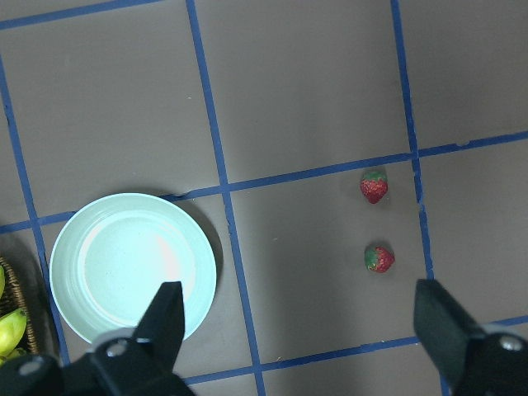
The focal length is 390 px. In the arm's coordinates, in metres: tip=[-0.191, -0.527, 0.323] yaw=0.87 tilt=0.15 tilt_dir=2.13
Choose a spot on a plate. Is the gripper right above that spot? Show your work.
Plate: at (127, 243)
Spot straight below the gripper: (274, 211)
Error right in the image ≈ -0.176 m
Error up in the image ≈ -0.035 m
Image right, in the arm's axes = (cos(yaw), sin(yaw)) = (cos(0.87), sin(0.87)) = (0.645, 0.764)
Image up, in the arm's axes = (-sin(yaw), cos(yaw)) = (-0.764, 0.645)
Move = error right × image right + error up × image up = -0.176 × (0.645, 0.764) + (-0.035) × (-0.764, 0.645) = (-0.087, -0.157) m
New position = tip + move = (-0.191, -0.527) + (-0.087, -0.157) = (-0.278, -0.684) m
Length of the move = √((-0.087)² + (-0.157)²) = 0.179 m
Lined up (within 0.02 m)? 0.179 ≥ 0.02, so no
